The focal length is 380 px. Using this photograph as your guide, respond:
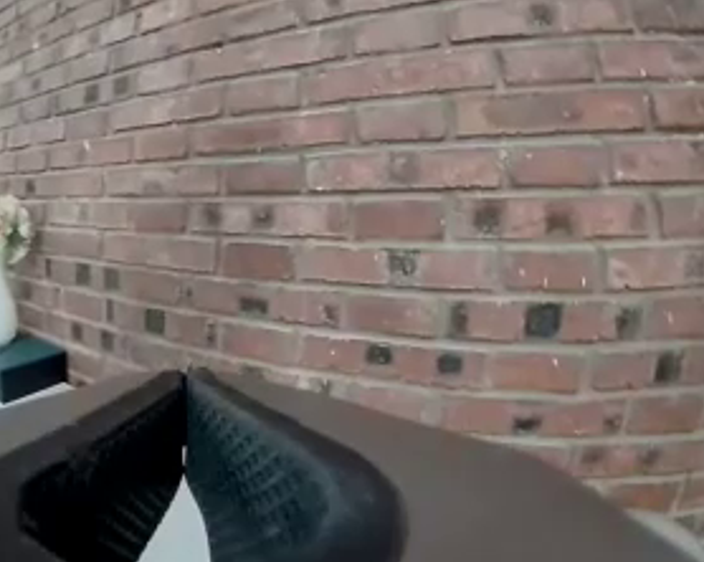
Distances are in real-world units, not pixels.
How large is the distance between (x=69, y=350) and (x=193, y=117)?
543mm

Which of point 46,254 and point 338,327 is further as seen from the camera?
point 46,254

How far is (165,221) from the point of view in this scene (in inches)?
22.05

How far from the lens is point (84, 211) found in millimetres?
590

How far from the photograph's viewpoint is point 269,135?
0.51m

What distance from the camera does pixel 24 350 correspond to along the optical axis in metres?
0.59

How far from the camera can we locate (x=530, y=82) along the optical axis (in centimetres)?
45.5

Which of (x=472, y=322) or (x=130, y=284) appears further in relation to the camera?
(x=130, y=284)

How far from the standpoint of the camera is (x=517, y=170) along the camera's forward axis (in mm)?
477

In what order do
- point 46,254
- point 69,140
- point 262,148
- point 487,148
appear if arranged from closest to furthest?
point 487,148 → point 262,148 → point 69,140 → point 46,254

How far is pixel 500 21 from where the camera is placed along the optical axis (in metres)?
0.44

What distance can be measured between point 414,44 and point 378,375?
1.417 feet

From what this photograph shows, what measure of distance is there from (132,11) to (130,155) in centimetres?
28.9

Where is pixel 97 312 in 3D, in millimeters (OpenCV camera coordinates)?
(-457, 82, 618)

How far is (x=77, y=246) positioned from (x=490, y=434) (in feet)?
2.43

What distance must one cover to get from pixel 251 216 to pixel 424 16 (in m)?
0.36

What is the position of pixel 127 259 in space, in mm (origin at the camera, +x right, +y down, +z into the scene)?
(-376, -23, 586)

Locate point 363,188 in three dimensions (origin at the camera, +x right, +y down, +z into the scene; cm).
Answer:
(1.8, -11.7, 50.5)

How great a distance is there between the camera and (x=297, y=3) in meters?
0.47

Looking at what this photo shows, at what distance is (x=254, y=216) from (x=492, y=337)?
1.143 feet

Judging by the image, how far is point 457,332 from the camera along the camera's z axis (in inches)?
20.46

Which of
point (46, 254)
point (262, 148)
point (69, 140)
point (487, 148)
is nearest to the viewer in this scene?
point (487, 148)

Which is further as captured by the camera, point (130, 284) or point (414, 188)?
point (130, 284)
